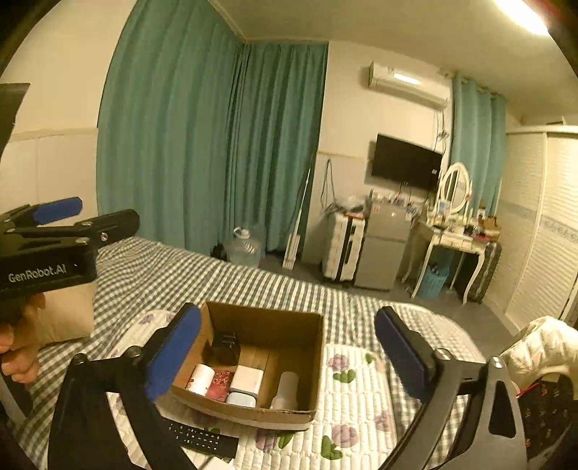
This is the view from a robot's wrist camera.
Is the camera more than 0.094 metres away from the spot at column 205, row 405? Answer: Yes
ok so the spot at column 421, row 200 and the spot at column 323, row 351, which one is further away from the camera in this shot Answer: The spot at column 421, row 200
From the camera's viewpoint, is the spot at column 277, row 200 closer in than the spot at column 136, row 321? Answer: No
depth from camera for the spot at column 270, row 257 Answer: 2.39 metres
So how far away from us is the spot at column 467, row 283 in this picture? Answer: 1.76 metres
